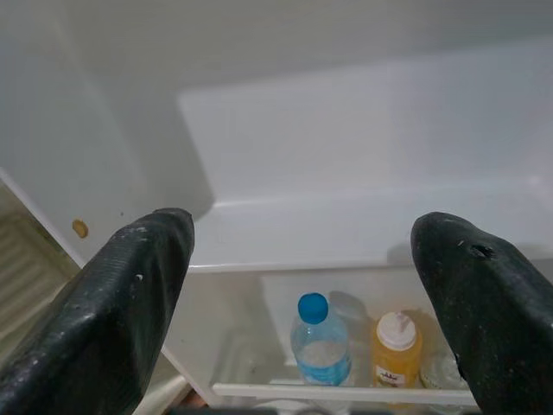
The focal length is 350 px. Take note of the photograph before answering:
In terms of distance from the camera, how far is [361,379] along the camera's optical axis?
413 millimetres

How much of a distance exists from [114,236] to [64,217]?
6.99 inches

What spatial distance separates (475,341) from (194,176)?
9.03 inches

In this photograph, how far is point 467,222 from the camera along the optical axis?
89mm

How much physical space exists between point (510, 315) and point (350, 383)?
0.404m

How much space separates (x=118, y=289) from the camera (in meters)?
0.061

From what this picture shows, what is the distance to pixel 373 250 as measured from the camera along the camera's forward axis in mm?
224

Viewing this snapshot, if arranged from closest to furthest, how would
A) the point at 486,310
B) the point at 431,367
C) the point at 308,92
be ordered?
the point at 486,310 → the point at 308,92 → the point at 431,367

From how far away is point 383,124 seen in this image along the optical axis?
22.5 cm

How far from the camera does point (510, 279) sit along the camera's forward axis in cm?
6.4

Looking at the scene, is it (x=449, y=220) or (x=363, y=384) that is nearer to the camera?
(x=449, y=220)

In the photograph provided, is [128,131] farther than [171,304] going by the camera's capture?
Yes

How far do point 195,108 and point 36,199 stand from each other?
0.358 ft

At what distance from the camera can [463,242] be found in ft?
0.252

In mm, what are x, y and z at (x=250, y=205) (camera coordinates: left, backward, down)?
(22, -275, -1)

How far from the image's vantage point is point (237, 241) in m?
0.256

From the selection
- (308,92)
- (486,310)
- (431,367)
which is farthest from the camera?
(431,367)

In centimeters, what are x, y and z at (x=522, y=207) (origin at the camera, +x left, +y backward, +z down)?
(-15.9, -22.8, 0.1)

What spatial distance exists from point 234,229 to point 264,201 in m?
0.032

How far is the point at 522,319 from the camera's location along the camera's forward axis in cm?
5.9

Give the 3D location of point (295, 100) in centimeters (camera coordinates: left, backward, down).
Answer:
(-1.1, -21.9, -6.6)

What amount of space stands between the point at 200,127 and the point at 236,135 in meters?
0.025

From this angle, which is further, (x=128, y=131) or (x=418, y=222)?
(x=128, y=131)
